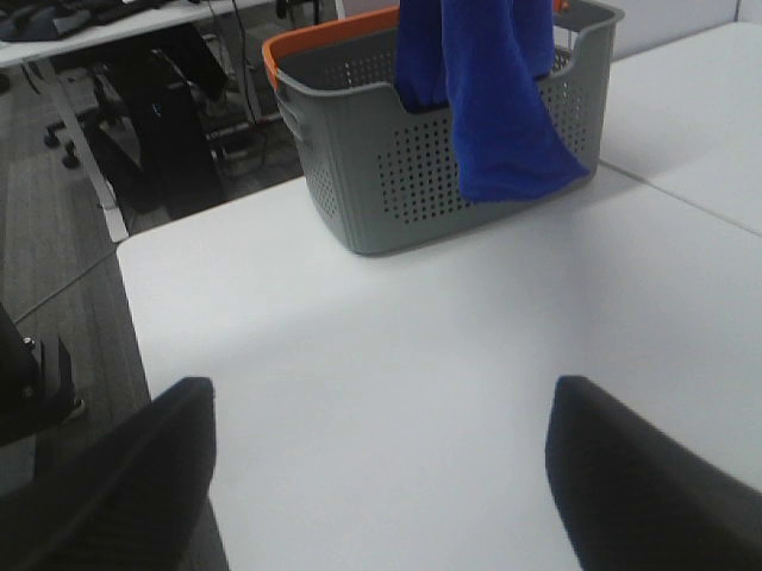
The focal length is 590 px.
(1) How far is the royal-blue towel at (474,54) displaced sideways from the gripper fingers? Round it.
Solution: Probably 7 cm right.
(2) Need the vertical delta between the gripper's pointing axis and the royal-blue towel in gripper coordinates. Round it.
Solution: The royal-blue towel is 6 cm up.
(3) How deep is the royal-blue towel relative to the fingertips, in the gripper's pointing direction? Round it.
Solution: The royal-blue towel: 33 cm.
